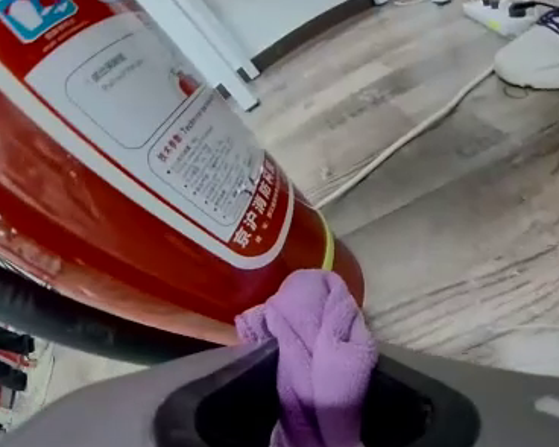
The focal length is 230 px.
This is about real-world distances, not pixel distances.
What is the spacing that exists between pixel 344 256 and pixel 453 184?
0.405 feet

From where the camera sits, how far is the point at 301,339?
0.281 feet

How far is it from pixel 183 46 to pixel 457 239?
2.465ft

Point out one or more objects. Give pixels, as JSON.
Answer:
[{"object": "white printed label", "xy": [169, 134]}]

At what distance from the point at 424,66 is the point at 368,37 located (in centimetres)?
35.7

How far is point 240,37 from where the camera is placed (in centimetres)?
92.2

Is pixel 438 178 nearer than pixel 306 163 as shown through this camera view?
Yes

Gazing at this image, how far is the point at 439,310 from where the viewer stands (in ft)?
0.42

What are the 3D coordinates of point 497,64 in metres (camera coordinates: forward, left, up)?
(0.188, -0.279, 0.216)

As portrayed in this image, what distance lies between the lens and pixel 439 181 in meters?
0.18

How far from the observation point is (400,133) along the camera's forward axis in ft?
0.80

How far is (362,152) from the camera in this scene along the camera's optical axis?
0.862 ft

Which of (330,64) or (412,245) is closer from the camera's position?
(412,245)

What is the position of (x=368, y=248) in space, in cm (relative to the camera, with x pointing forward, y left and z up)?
(18.8, -7.6, -2.2)

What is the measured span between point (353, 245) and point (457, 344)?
0.12 meters

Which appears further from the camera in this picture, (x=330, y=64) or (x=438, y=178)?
(x=330, y=64)

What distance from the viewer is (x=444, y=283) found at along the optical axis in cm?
13.5

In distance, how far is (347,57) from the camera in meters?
0.51
